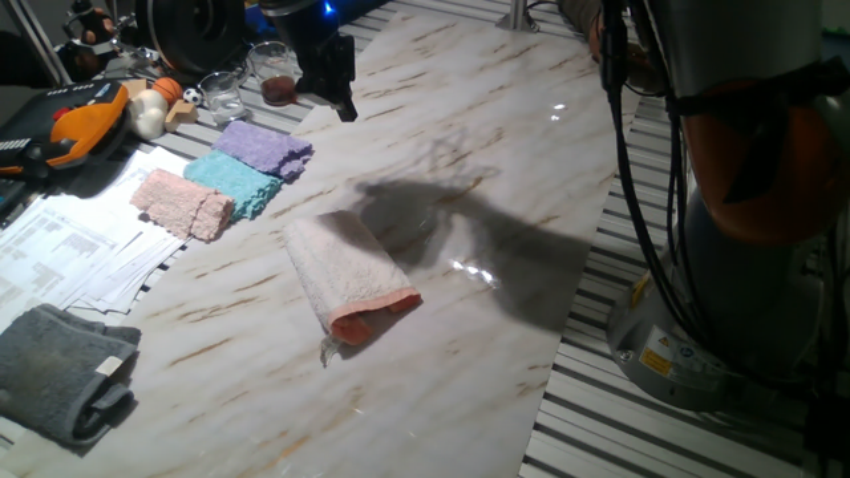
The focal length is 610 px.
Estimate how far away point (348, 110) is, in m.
0.824
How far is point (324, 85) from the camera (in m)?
0.794
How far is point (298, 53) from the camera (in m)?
0.744
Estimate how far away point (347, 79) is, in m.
0.814
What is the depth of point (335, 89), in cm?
79.3
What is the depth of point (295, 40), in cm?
73.1
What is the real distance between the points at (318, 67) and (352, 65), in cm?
7.7
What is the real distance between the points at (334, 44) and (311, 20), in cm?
6.4
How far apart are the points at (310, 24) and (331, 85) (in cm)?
9.2
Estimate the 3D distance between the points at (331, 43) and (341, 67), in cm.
3.2
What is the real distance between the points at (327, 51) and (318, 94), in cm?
6.0
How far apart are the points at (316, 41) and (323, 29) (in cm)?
1.6
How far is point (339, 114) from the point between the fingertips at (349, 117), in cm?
2.4
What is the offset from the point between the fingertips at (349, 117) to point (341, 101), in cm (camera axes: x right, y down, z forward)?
-0.7, -1.5, -3.2
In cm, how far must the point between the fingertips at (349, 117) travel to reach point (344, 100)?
3.7
